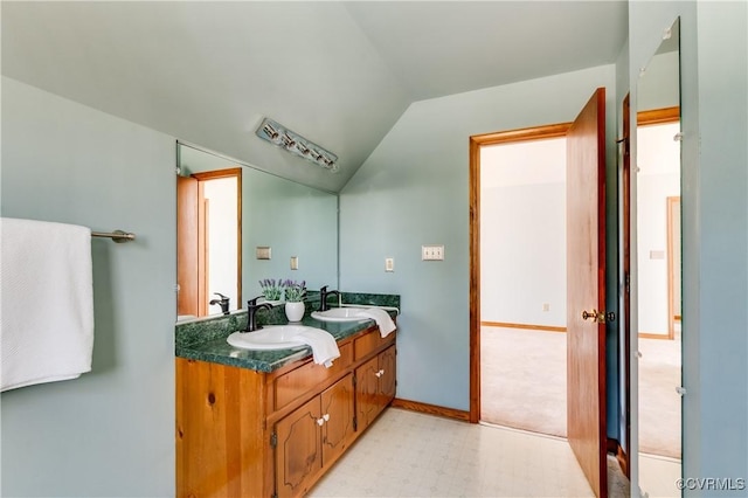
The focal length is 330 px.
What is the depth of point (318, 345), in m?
1.55
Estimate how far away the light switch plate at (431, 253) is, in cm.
252.4
